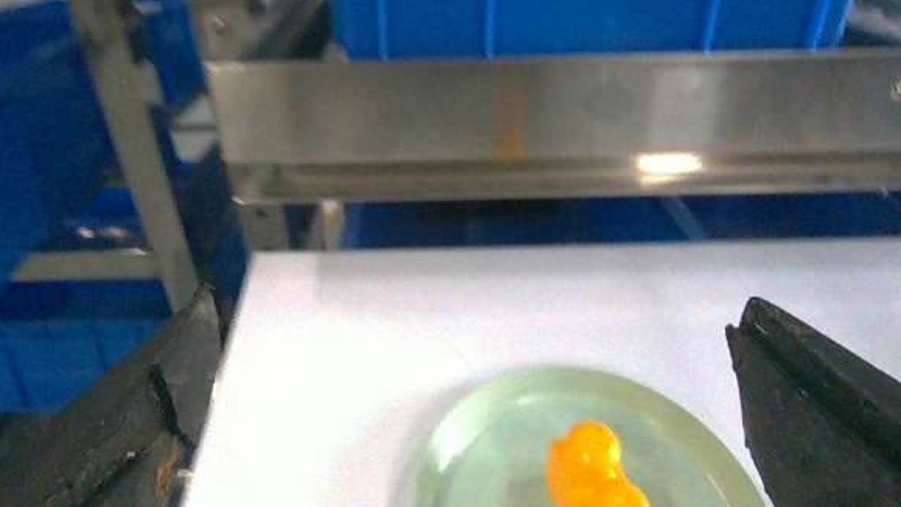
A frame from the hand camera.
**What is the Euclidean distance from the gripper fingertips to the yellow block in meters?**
0.239

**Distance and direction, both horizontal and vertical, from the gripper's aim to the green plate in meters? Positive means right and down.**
[+0.027, +0.245]

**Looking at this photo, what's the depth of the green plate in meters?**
0.347

